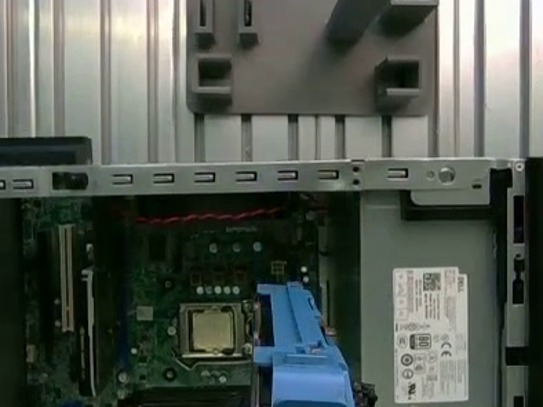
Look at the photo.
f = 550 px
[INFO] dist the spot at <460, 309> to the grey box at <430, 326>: 0.8 inches
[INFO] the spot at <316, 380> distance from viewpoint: 5.1 inches
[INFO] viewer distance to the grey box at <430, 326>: 12.2 inches
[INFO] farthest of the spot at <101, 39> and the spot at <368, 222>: The spot at <101, 39>
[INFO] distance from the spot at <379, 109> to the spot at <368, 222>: 7.1 inches
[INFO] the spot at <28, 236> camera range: 17.4 inches
